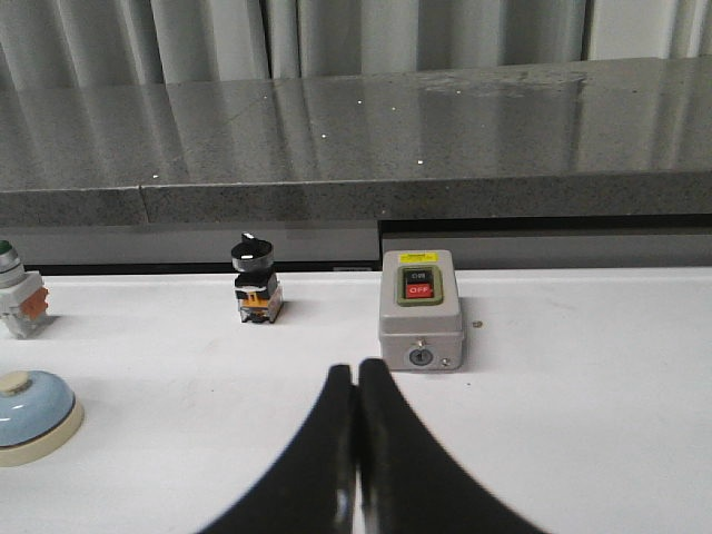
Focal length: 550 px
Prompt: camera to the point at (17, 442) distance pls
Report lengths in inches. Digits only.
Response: 13.3

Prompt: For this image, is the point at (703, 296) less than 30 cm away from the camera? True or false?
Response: False

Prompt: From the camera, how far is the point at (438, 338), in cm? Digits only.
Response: 37.7

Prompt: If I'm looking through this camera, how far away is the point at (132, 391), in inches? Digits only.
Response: 15.8

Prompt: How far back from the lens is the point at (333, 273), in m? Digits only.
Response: 0.540

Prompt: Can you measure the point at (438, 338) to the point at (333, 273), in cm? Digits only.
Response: 18.5

